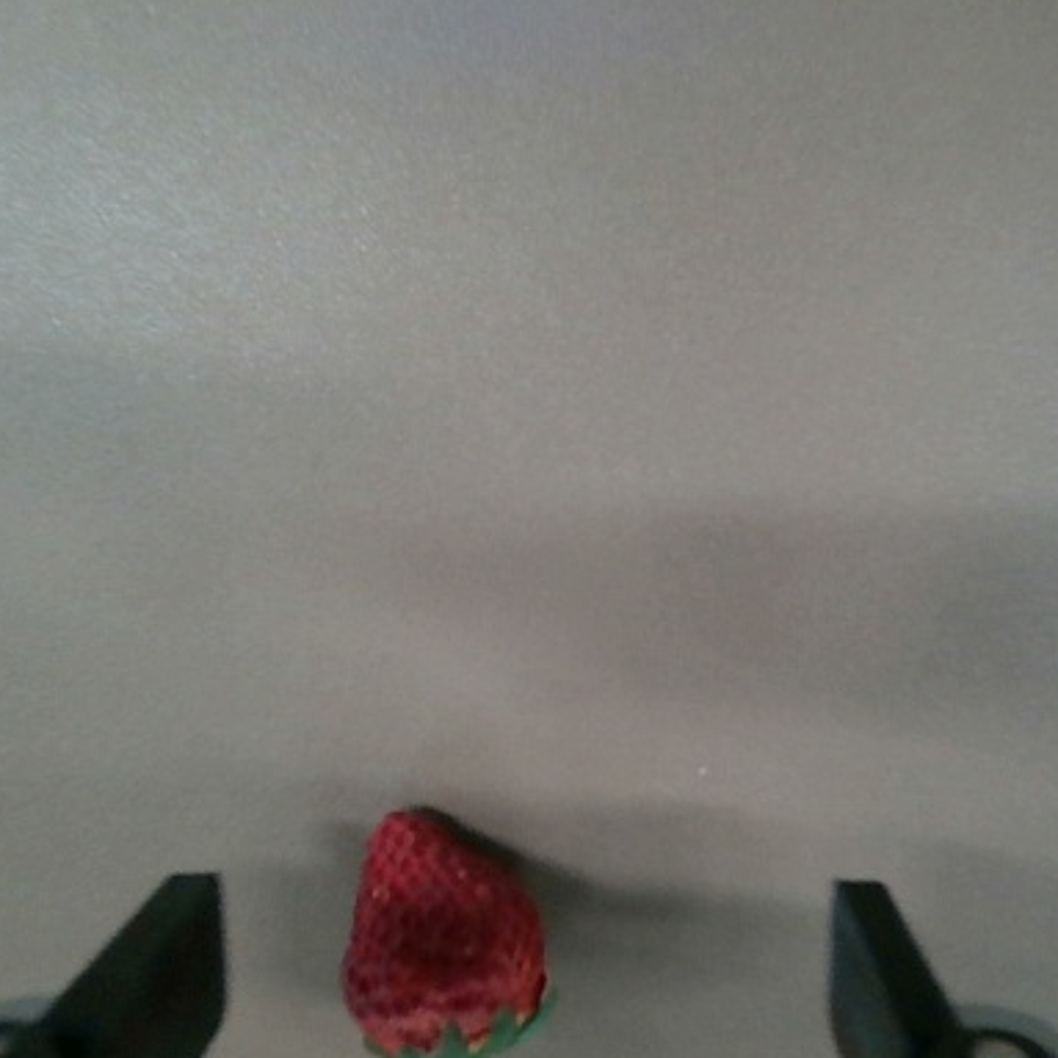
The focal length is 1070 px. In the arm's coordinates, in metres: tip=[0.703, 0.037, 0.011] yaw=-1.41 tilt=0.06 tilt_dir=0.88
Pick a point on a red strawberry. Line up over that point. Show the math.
Red strawberry: at (446, 957)
Spot straight below the gripper: (541, 897)
Gap right in the picture: about -0.014 m
Gap up in the picture: about -0.004 m
Picture right, in the arm's axes = (cos(yaw), sin(yaw)) = (cos(-1.41), sin(-1.41)) = (0.160, -0.987)
Picture up, in the arm's axes = (-sin(yaw), cos(yaw)) = (0.987, 0.160)
Move = gap right * picture right + gap up * picture up = -0.014 * (0.160, -0.987) + (-0.004) * (0.987, 0.160) = (-0.006, 0.013) m
Target = tip + move = (0.703, 0.037) + (-0.006, 0.013) = (0.697, 0.050) m
Distance to move = sqrt((-0.006)^2 + 0.013^2) = 0.014 m
Lined up before the move (within 0.02 m)? 0.014 < 0.02, so yes
